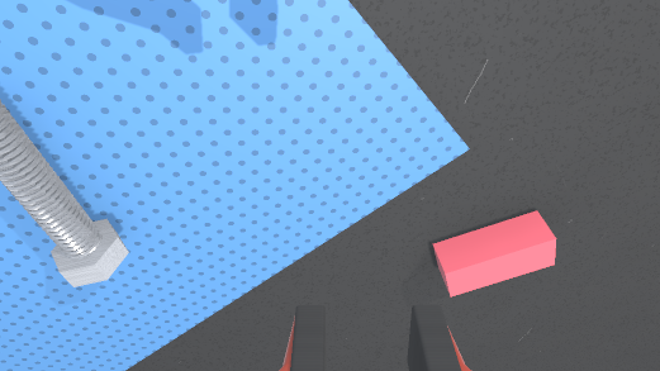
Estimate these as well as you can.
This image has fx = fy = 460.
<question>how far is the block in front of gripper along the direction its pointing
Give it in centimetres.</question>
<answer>15.7 centimeters.</answer>
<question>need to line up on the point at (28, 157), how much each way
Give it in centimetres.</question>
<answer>Left: 14.1 centimeters, up: 1.2 centimeters.</answer>
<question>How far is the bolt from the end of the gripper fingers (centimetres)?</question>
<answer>16.6 centimeters.</answer>
